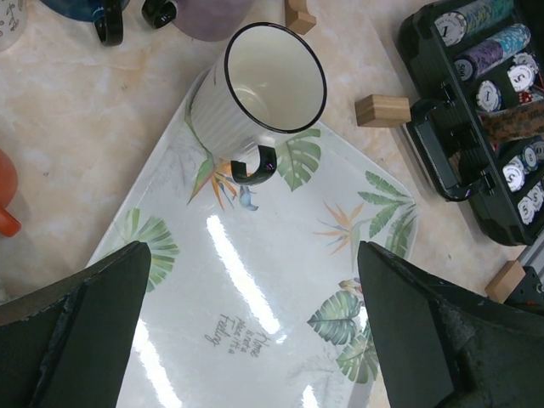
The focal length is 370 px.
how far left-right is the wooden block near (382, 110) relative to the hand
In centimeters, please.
15.0 centimeters to the right.

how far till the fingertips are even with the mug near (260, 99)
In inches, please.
9.1 inches.

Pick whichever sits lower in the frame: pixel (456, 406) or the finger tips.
Pixel (456, 406).

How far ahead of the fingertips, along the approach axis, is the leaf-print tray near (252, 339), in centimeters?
4.3 centimeters.

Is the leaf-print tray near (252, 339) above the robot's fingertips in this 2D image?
No.

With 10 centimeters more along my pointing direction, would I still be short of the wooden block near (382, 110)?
Yes.

